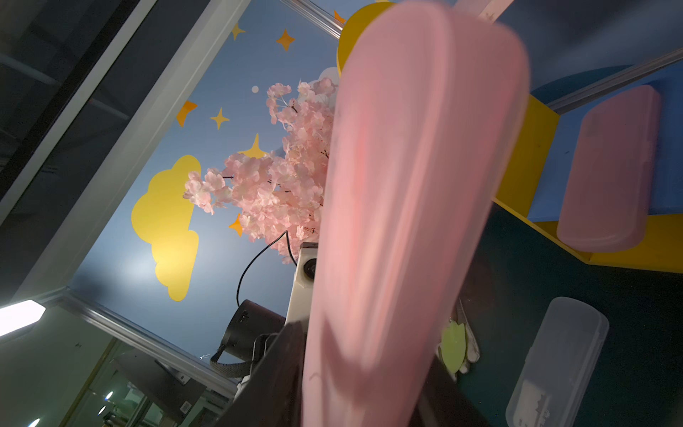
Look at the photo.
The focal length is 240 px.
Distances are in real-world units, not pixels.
> How long would a straight line from the point at column 526, row 205 to the point at column 557, row 373 be? No need to be exact. Say it as you would aloud.
twenty-four centimetres
> How long would a straight line from the point at column 581, row 409 to the point at column 223, row 84 be? No need to be exact. Say it as you would aloud.
one hundred two centimetres
> How long would a straight line from the point at column 193, row 156 to the point at column 582, row 314 be? No need to be exact. Say it as you would aloud.
ninety-five centimetres
> which one closer to camera, the point at column 581, row 409 or the point at column 73, row 293?
the point at column 581, row 409
> So is the point at column 526, row 205 further from the camera than 20 centimetres, would you say? Reply YES or NO.
YES
> Which is further into the scene, the point at column 193, row 156 or the point at column 582, row 314?
the point at column 193, row 156
